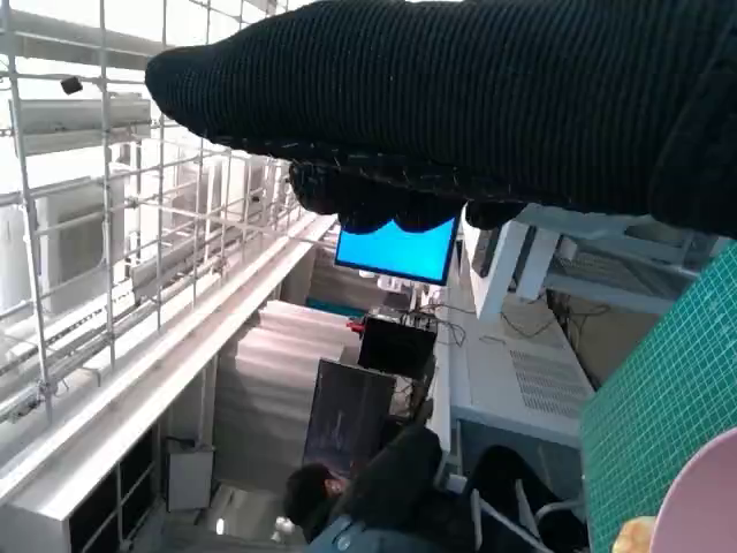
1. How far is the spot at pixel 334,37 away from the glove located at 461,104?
Approx. 20mm.
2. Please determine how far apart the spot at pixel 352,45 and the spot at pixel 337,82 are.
Approx. 5mm.
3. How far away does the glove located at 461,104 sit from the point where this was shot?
Approx. 60mm.
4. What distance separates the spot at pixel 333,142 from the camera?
Approx. 69mm.
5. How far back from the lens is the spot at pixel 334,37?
Approx. 64mm.
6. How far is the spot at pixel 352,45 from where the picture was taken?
Approx. 63mm.
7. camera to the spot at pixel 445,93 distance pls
Approx. 60mm.
